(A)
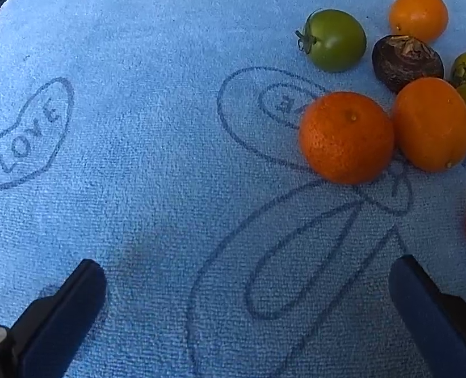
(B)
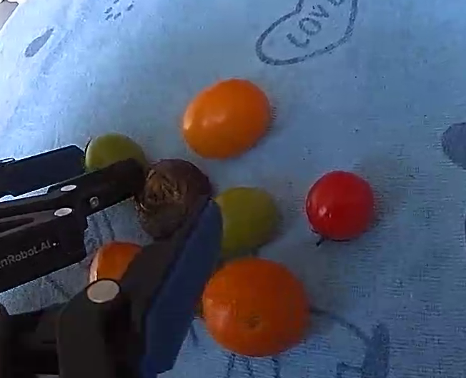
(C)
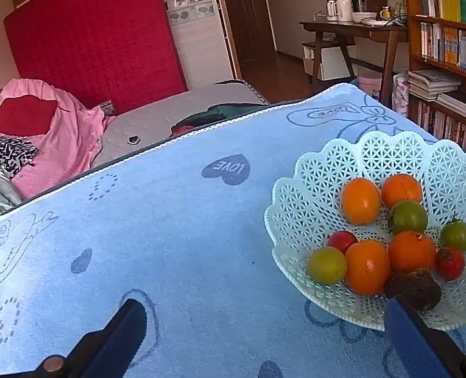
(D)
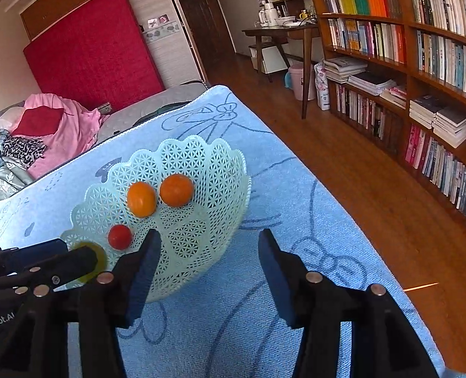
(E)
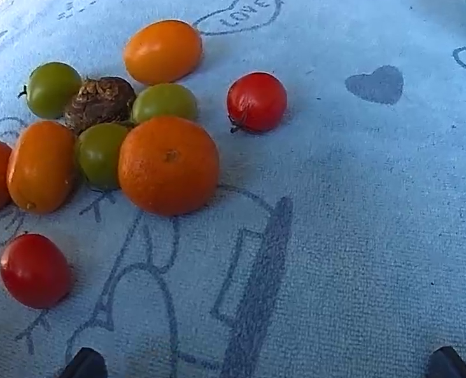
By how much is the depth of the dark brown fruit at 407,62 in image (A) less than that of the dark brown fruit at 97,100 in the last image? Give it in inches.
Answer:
1.3 inches
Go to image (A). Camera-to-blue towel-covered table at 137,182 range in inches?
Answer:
~5.8 inches
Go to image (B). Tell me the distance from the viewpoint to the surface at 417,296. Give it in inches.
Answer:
~6.0 inches
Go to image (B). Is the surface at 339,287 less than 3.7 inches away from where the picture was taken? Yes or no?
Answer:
no
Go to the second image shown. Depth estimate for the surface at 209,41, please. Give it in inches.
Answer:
~10.7 inches
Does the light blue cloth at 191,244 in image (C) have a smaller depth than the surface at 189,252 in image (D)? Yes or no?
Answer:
no
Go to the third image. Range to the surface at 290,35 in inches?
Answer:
~161.4 inches
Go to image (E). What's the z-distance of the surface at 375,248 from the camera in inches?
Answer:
~5.2 inches
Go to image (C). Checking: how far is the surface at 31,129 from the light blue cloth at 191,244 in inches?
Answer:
~63.1 inches
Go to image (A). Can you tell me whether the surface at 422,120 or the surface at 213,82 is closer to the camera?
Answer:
the surface at 422,120
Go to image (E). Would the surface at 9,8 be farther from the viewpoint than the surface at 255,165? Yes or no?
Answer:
yes
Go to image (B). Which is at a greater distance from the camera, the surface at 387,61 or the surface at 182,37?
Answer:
the surface at 182,37
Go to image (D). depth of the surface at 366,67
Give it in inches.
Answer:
~49.6 inches
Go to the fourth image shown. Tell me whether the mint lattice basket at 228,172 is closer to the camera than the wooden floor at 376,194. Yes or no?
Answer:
yes
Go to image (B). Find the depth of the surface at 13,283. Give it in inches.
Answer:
~5.6 inches
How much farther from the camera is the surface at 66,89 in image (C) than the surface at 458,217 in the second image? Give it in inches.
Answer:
99.8 inches
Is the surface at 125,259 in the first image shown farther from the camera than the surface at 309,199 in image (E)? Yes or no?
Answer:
no
